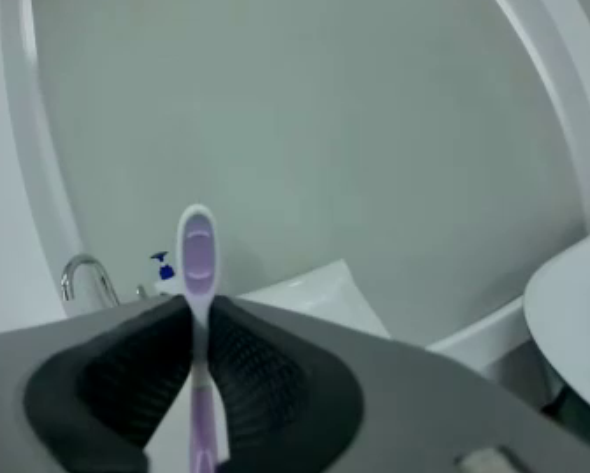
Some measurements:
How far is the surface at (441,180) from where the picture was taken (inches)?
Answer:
The camera sees the surface at (441,180) at a depth of 27.3 in.
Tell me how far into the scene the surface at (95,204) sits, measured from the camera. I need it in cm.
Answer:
In camera coordinates, the surface at (95,204) has a depth of 67.3 cm.
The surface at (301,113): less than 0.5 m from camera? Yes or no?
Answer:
No.
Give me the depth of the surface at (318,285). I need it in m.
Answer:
The camera sees the surface at (318,285) at a depth of 0.590 m.
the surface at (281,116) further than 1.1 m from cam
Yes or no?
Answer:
No.
